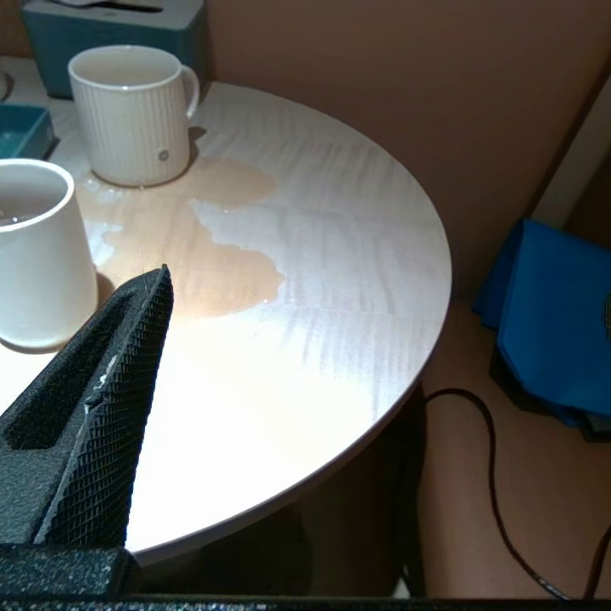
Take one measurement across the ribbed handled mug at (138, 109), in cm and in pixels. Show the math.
Physical span: about 12.6 cm
Edges: (129, 45), (149, 186)
Span in the image = sqrt((149 - 129)^2 + (186 - 45)^2) = 142 px
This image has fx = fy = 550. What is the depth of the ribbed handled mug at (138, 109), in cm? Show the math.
Distance = focal length * physical span / span in the image = 550 * 12.6 / 142 = 48.8 cm
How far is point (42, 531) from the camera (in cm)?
6.3
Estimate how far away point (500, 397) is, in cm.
70.8
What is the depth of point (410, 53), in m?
0.667
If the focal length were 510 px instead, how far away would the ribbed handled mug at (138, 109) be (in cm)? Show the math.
Distance = focal length * physical span / span in the image = 510 * 12.6 / 142 = 45.3 cm
